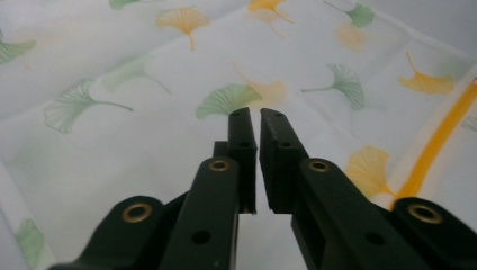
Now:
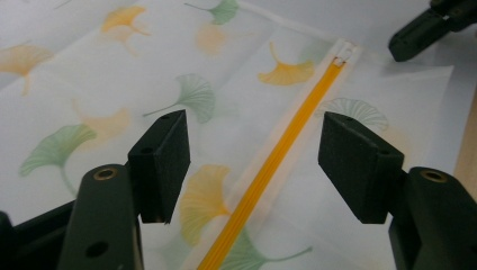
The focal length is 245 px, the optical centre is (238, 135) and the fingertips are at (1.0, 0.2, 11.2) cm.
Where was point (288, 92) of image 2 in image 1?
[431, 100]
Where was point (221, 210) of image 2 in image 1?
[384, 189]
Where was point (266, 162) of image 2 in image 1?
[420, 156]
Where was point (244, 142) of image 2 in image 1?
[397, 134]
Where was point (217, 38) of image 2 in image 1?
[357, 38]
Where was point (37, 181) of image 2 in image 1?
[213, 126]
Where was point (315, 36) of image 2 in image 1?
[451, 55]
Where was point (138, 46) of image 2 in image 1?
[285, 31]
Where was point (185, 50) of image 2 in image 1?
[329, 42]
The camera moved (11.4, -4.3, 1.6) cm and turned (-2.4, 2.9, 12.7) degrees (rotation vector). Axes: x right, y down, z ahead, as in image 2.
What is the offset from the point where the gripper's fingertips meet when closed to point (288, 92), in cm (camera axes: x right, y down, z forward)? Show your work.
Same point in image 1: (431, 100)
Lens distortion: small
With the camera's turn undone = (431, 100) rotated by (2.4, -2.9, -12.7) degrees = (401, 52)
Shift in x = 401 - 288 = 113 px
Pixels from centre = 401 - 238 = 163 px
Depth = (focal length · move right - pixels from centre · move ahead) / shift = (245 · 11.4 - 163 · 1.6) / 113 = (2793 - 260.8) / 113 = 2532.2 / 113 = 22.4 cm
Right of the camera = (x - centre x) · depth / focal length = (288 - 238) · 22.4 / 245 = 4.6 cm
Down from the camera = (y - centre y) · depth / focal length = (92 - 135) · 22.4 / 245 = -3.9 cm
From the fingertips = (right, down, depth) - fingertips = (4.6, -3.9, 22.4) - (1.0, 0.2, 11.2) = (3.6, -4.1, 11.2) cm
Would closing now pinch that exact spot? no
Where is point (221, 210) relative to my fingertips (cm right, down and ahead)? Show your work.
Same point in image 1: (384, 189)
Lens distortion: small
With the camera's turn undone = (384, 189) rotated by (2.4, -2.9, -12.7) degrees = (374, 146)
Shift in x = 374 - 221 = 153 px
Pixels from centre = 374 - 238 = 136 px
Depth = (focal length · move right - pixels from centre · move ahead) / shift = (245 · 11.4 - 136 · 1.6) / 153 = (2793 - 217.6) / 153 = 2575.4 / 153 = 16.8 cm
Right of the camera = (x - centre x) · depth / focal length = (221 - 238) · 16.8 / 245 = -1.2 cm
Down from the camera = (y - centre y) · depth / focal length = (210 - 135) · 16.8 / 245 = 5.1 cm
From the fingertips = (right, down, depth) - fingertips = (-1.2, 5.1, 16.8) - (1.0, 0.2, 11.2) = (-2.2, 4.9, 5.6) cm
Would closing now pinch that exact spot? no
